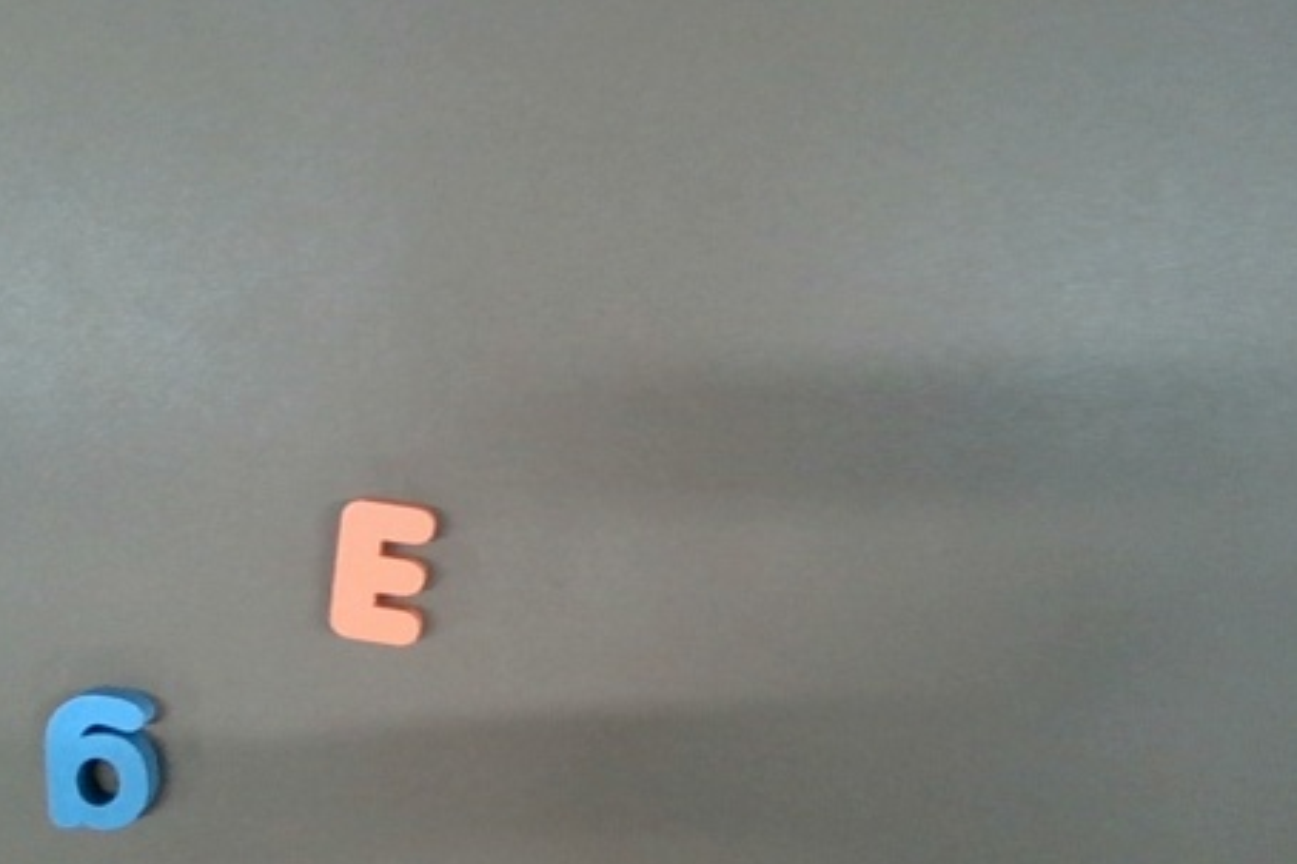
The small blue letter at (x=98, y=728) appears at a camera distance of 256 mm.
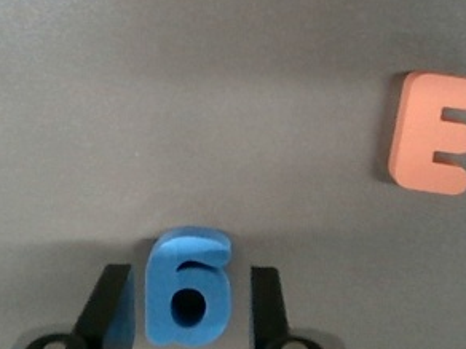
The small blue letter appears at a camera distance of 169 mm.
